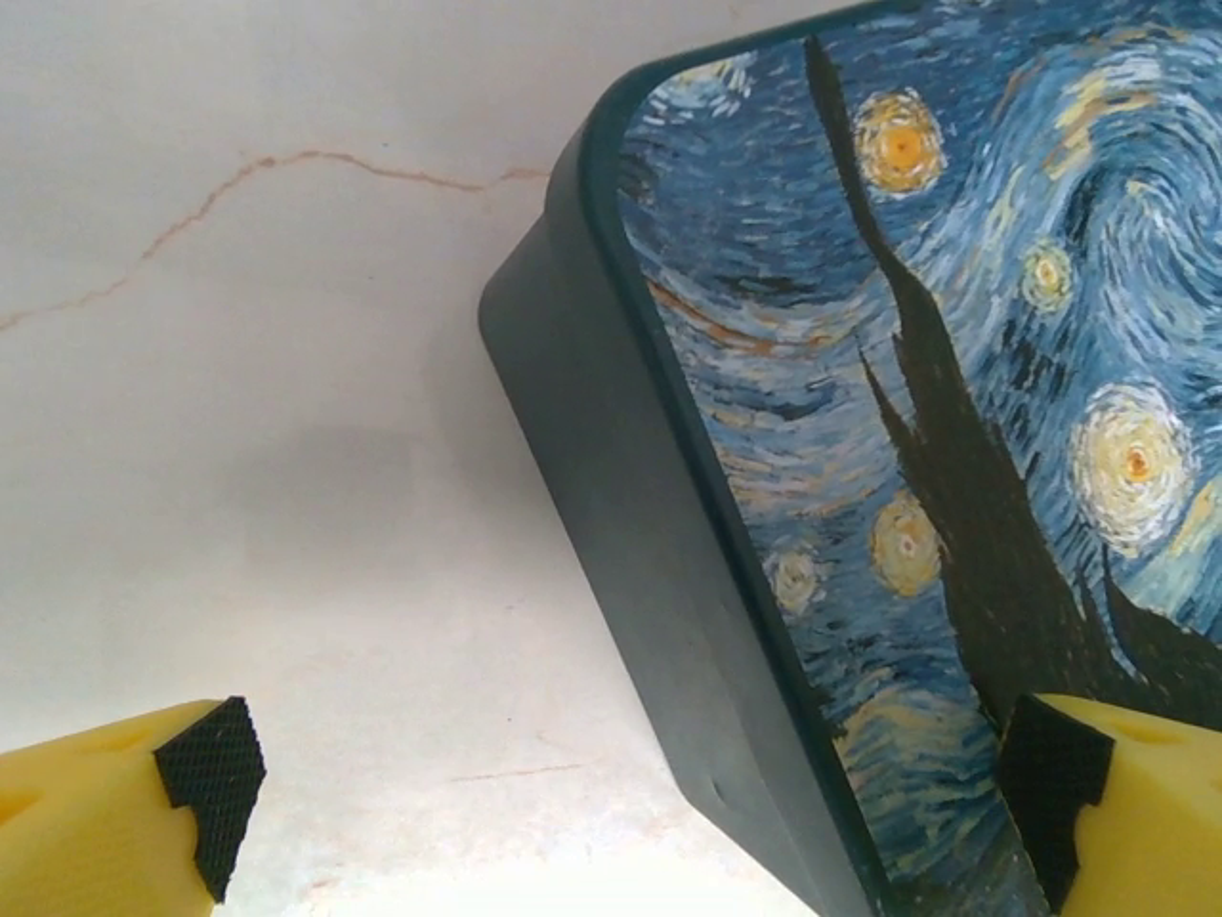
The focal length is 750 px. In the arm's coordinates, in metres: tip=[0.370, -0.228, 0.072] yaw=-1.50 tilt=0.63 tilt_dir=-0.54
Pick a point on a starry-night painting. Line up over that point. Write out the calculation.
Starry-night painting: pixel (923, 228)
Where the gripper would land: (514, 653)
Offset right in the image: about 0.031 m
Offset up in the image: about 0.061 m
Image right, in the arm's axes = (cos(yaw), sin(yaw)) = (cos(-1.50), sin(-1.50)) = (0.071, -0.997)
Image up, in the arm's axes = (-sin(yaw), cos(yaw)) = (0.997, 0.071)
Move = offset right * image right + offset up * image up = 0.031 * (0.071, -0.997) + 0.061 * (0.997, 0.071) = (0.063, -0.027) m
Goal = tip + move = (0.370, -0.228) + (0.063, -0.027) = (0.433, -0.255) m
Distance to move = sqrt(0.063^2 + (-0.027)^2) = 0.069 m
Lined up already (within 0.02 m)? 0.069 >= 0.02, so no
